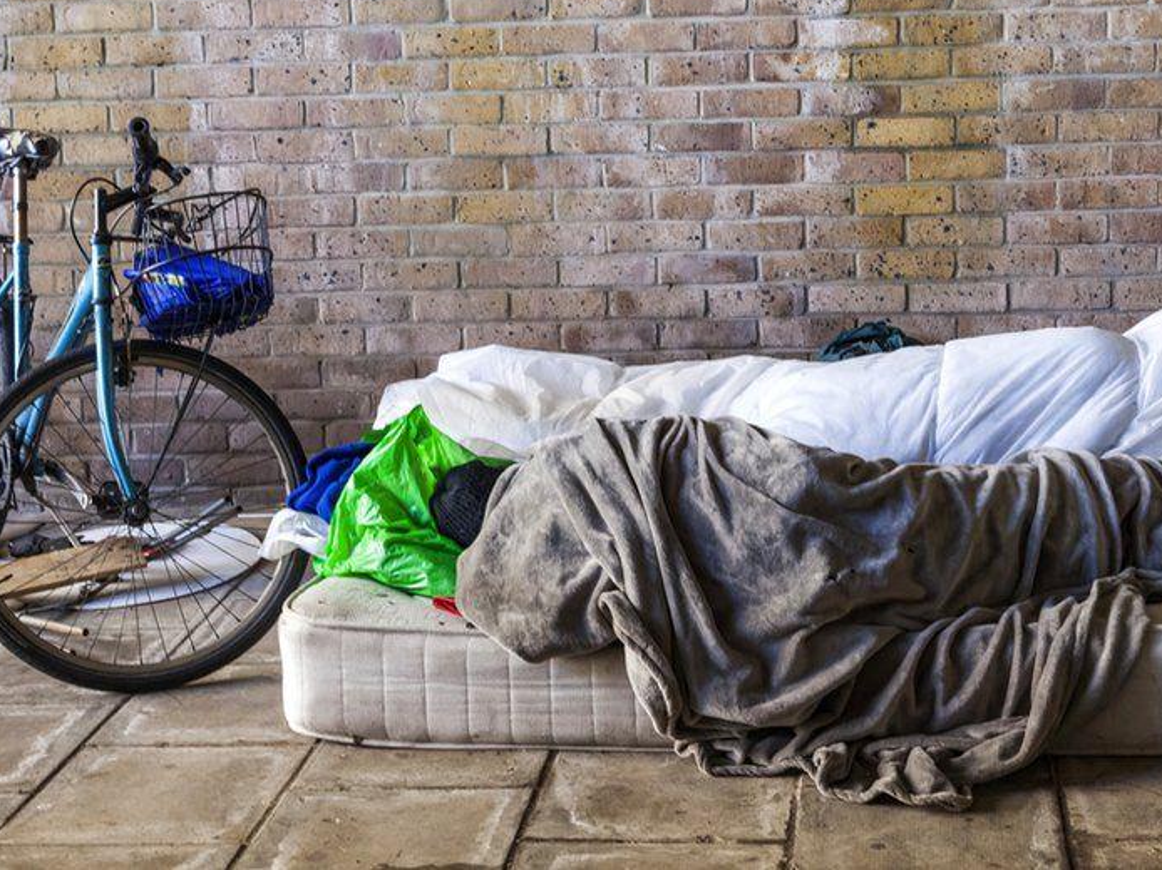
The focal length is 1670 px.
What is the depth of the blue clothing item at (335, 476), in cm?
329.9
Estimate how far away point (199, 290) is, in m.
3.236
